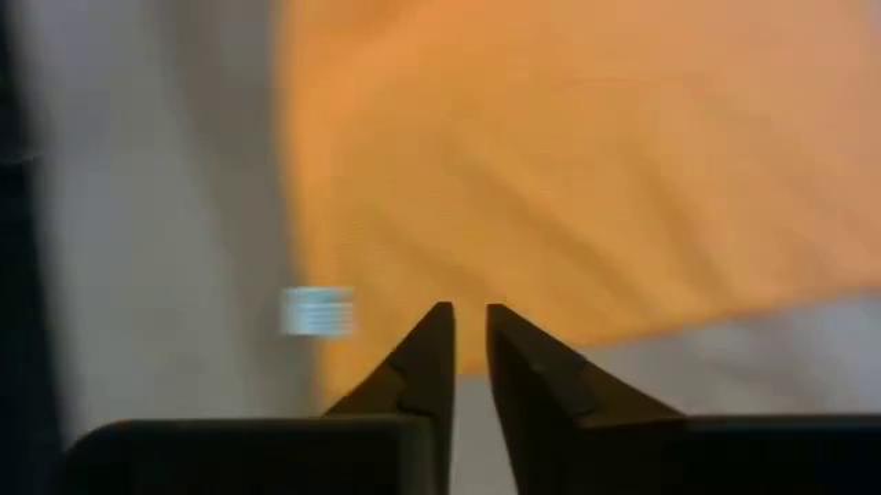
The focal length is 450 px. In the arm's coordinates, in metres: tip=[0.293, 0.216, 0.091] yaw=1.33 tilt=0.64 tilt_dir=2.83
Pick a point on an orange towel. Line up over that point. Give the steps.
Orange towel: pixel (578, 165)
Spot straight below the gripper: (450, 346)
Error right in the image ≈ 0.070 m
Error up in the image ≈ 0.096 m
Image right, in the arm's axes = (cos(yaw), sin(yaw)) = (cos(1.33), sin(1.33)) = (0.238, 0.971)
Image up, in the arm's axes = (-sin(yaw), cos(yaw)) = (-0.971, 0.238)
Move = error right × image right + error up × image up = 0.070 × (0.238, 0.971) + 0.096 × (-0.971, 0.238) = (-0.077, 0.091) m
Target = tip + move = (0.293, 0.216) + (-0.077, 0.091) = (0.216, 0.307) m
Length of the move = √((-0.077)² + 0.091²) = 0.119 m
Lined up to begin with (within 0.02 m)? 0.119 ≥ 0.02, so no
